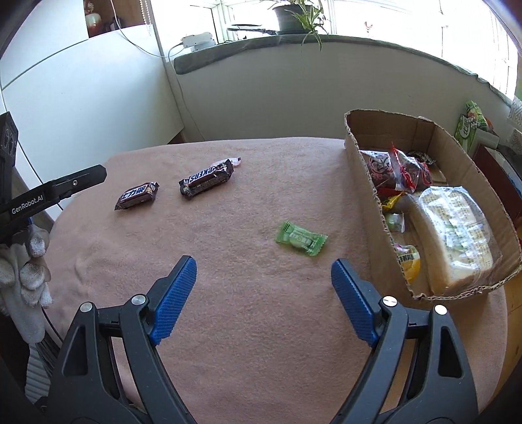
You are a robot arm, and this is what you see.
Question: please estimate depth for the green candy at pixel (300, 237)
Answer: 18.6 cm

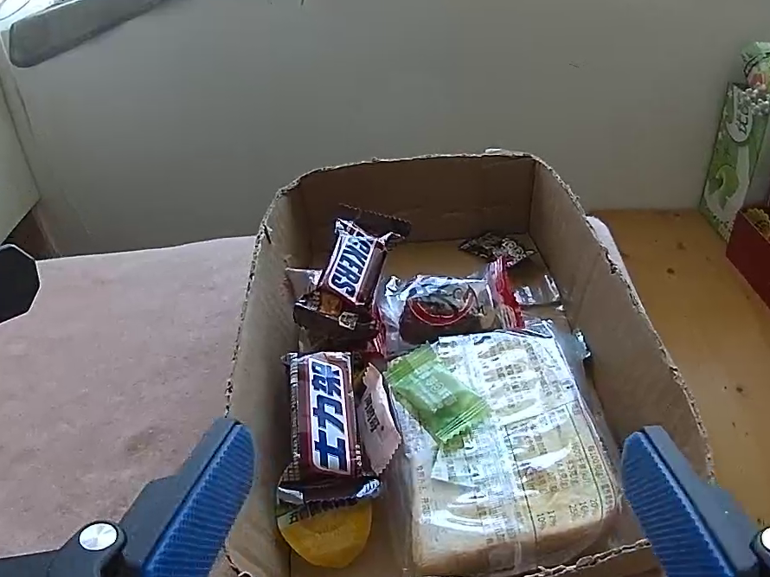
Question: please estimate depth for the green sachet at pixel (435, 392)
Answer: 22.4 cm

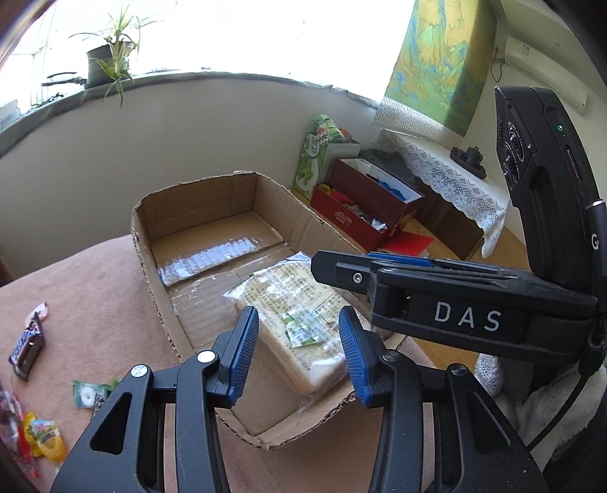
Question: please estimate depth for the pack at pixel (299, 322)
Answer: 17.3 cm

